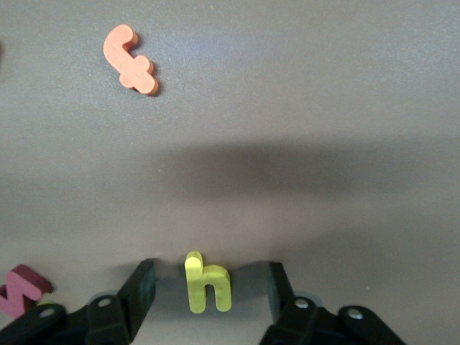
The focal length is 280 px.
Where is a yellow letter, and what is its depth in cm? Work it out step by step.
Position in the image: (213, 274)
Endpoints: (187, 283), (229, 279)
Size in pixels = sqrt((229 - 187)**2 + (283 - 279)**2) = 42 px
Actual size ~ 2.2 cm
Distance = focal length * actual size / size in pixels = 280 * 2.2 / 42 = 14.7 cm
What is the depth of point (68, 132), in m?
0.140
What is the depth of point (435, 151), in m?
0.144
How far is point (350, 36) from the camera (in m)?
0.134
